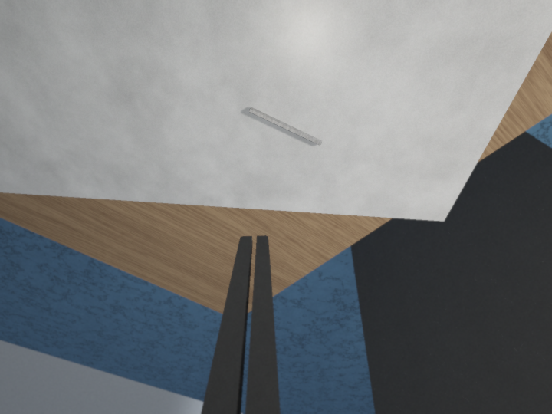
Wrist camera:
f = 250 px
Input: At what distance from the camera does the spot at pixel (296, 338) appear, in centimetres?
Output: 205.3 cm
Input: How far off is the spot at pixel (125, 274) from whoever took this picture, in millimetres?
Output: 1716 mm
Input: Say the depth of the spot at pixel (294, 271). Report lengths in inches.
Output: 13.5 in
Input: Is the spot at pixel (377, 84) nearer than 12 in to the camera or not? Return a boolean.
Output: true
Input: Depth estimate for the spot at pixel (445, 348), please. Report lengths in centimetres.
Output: 48.4 cm
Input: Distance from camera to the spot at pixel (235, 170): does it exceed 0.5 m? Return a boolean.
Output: false
